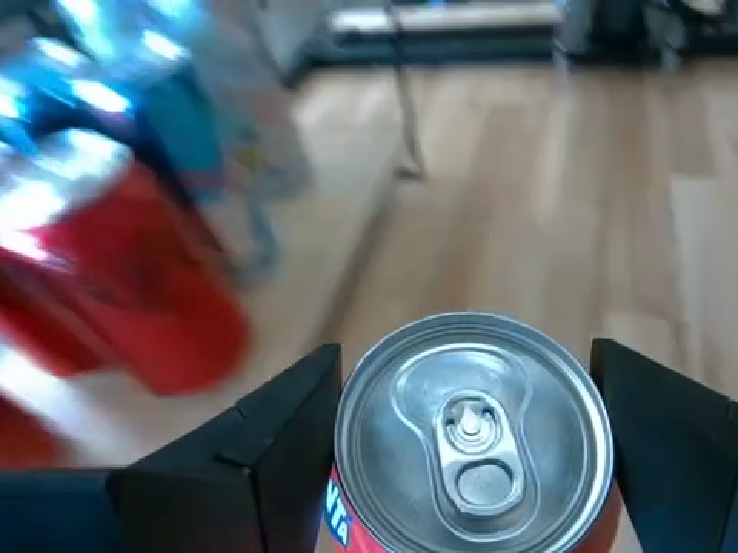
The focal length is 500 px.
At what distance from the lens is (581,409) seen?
9.0cm

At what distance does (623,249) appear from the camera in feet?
1.088

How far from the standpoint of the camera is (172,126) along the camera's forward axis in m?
0.248

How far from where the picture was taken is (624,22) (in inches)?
19.31

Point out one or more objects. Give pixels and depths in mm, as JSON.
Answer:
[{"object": "red can", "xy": [468, 446], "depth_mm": 90}]

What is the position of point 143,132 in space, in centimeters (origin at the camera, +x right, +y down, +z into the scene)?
(-10.4, -6.7, 24.3)

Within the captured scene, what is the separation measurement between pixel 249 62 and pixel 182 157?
3.82 inches

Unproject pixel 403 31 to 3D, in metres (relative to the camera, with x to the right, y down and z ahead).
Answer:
(0.046, -0.318, 0.646)

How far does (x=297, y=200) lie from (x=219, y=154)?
0.351ft

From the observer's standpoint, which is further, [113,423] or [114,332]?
[113,423]

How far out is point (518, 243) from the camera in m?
0.359

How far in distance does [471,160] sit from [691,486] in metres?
0.405

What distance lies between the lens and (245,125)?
337 millimetres

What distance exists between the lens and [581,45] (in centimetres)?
51.7

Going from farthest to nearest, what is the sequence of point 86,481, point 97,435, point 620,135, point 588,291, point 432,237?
point 620,135, point 432,237, point 588,291, point 97,435, point 86,481

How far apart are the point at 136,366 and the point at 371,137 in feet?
0.854

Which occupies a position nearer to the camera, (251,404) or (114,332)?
(251,404)

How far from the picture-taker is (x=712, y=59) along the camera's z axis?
0.477 m
